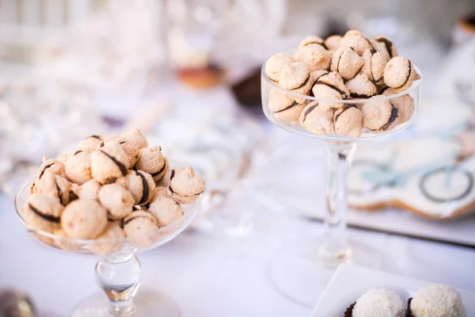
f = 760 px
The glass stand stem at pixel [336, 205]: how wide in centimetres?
1.8cm
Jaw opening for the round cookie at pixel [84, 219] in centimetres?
3.3cm
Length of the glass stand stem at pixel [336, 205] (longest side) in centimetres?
11.8cm
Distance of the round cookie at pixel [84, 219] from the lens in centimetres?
55.1cm
